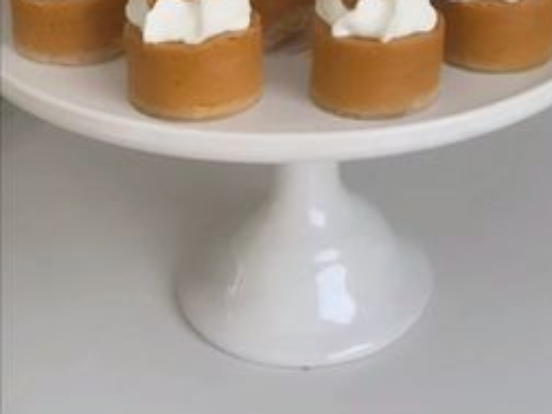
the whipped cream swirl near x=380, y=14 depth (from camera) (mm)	854
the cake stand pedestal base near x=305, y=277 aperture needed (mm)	108
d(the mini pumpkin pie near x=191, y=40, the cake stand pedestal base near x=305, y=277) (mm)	162
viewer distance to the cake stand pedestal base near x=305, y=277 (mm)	967
